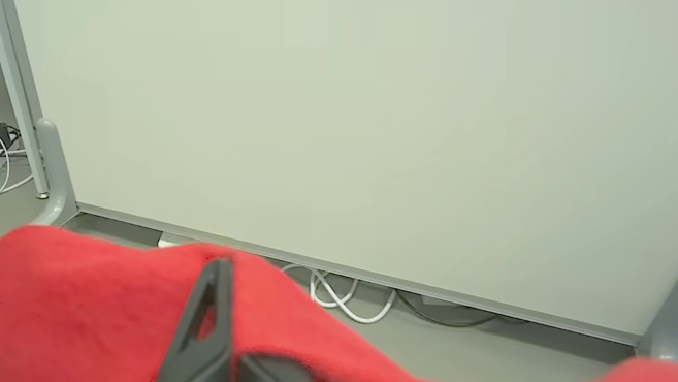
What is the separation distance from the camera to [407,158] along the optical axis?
679mm

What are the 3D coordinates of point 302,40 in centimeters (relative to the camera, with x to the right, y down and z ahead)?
(-4.7, -18.1, 63.6)

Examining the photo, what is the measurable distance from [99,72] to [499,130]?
559 mm

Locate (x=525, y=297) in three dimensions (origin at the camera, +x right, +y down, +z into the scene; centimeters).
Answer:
(25.1, 14.8, 73.7)

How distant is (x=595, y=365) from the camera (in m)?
0.776

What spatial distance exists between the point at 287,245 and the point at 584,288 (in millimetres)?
408

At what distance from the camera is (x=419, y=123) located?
0.653m

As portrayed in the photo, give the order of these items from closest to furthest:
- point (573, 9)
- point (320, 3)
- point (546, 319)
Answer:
1. point (573, 9)
2. point (320, 3)
3. point (546, 319)

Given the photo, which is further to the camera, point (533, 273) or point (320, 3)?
point (533, 273)

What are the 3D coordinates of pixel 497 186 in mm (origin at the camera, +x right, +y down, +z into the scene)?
(189, -3, 668)

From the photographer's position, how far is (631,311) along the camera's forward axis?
70.6cm

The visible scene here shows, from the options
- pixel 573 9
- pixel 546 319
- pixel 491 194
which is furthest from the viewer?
pixel 546 319

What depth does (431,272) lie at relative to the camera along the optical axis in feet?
2.473

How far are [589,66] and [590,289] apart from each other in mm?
290

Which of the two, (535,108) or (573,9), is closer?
(573,9)

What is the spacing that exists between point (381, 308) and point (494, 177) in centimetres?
28.7

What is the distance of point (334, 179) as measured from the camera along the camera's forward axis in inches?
28.35

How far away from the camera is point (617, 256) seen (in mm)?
675

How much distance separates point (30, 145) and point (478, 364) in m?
0.941

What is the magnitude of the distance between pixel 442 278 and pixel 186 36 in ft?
1.601

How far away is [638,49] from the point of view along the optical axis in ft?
1.850

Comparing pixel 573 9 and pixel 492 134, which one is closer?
pixel 573 9

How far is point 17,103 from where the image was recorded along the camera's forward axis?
37.61 inches
